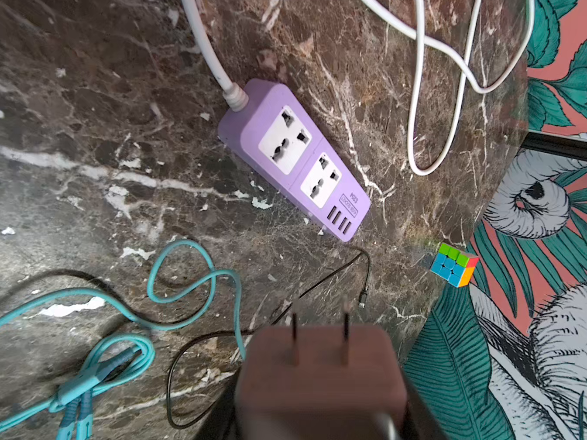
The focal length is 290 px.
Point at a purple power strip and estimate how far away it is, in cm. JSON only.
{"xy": [272, 135], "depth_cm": 19.5}
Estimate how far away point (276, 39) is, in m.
0.207
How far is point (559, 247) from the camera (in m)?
0.644
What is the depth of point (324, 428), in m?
0.067
